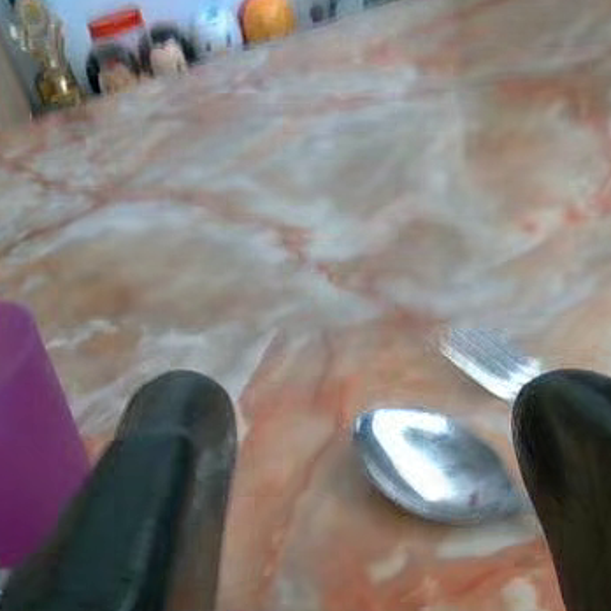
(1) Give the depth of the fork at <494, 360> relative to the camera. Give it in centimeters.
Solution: 28.1 cm
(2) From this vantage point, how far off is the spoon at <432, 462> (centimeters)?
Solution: 22.9 cm
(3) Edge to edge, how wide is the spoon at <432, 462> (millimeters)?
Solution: 48 mm
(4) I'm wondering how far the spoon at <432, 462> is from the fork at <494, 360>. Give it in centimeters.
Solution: 7.3 cm
